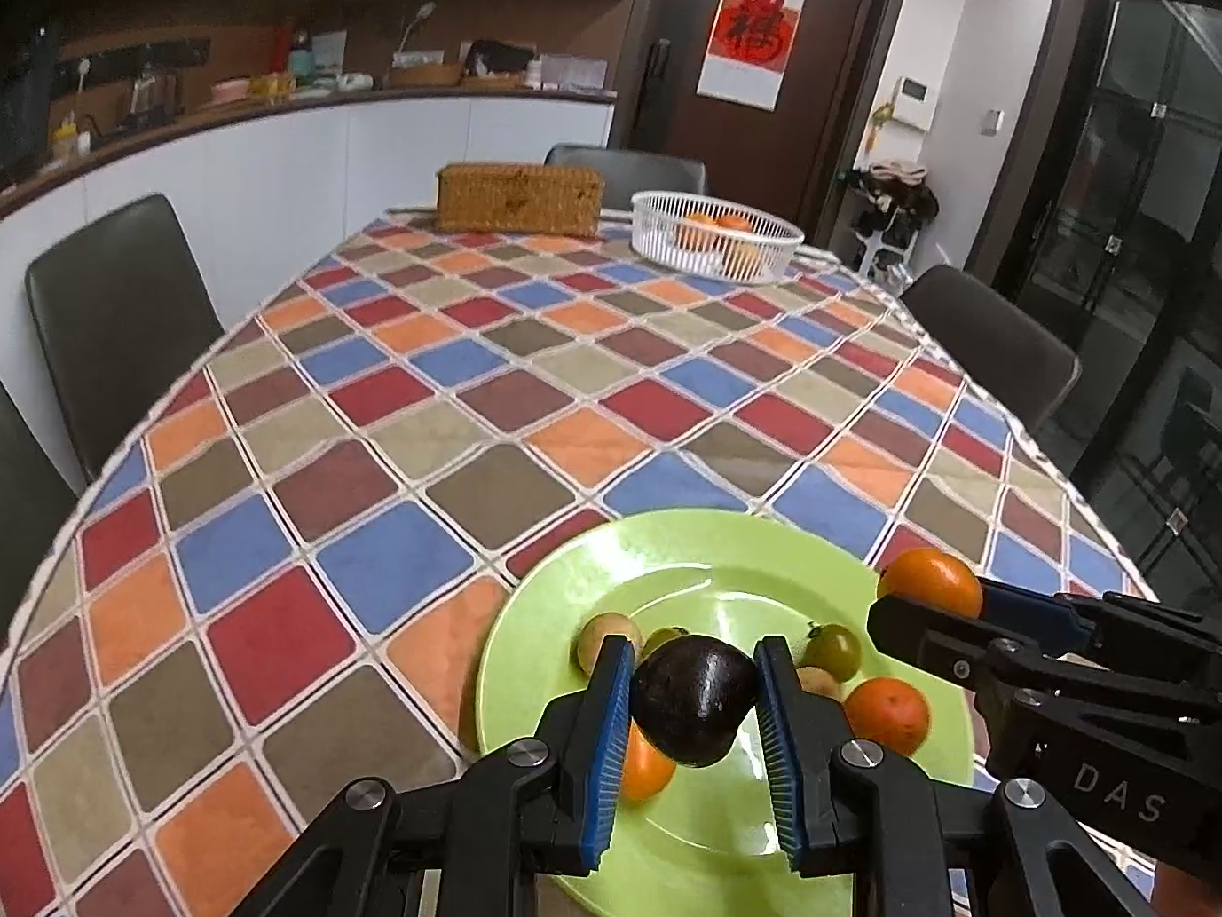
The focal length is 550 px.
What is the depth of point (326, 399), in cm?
33.3
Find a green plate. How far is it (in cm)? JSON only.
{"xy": [691, 873], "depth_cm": 16.4}
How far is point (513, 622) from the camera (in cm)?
21.8
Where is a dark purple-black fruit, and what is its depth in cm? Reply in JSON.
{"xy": [691, 696], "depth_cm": 10.4}
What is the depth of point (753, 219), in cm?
81.5
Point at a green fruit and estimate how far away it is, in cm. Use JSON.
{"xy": [834, 648], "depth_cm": 23.6}
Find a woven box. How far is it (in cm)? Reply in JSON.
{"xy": [479, 195], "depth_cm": 65.7}
